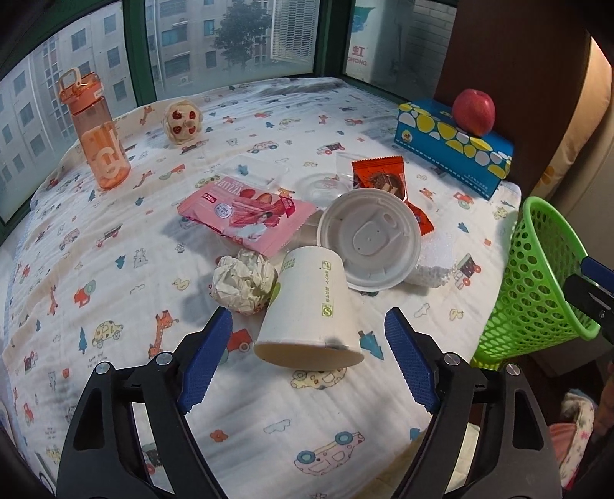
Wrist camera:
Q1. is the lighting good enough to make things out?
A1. yes, it looks like soft daylight and most things are clear to see.

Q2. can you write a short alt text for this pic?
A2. a gripper reaches toward an upside-down paper cup among wrappers and crumpled paper on a cartoon-print cloth.

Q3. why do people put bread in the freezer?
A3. freezing it slows down mold and staling, so it keeps for longer.

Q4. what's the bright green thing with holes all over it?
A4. it's a plastic basket.

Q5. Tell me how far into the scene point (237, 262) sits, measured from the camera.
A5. It's about 6.5 inches away.

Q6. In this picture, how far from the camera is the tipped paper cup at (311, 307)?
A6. Roughly 5.8 inches.

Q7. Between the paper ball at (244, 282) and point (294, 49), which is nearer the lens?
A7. Pretty sure it's the paper ball at (244, 282).

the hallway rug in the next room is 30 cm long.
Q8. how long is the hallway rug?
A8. 30 cm

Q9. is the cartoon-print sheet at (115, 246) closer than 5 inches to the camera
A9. no

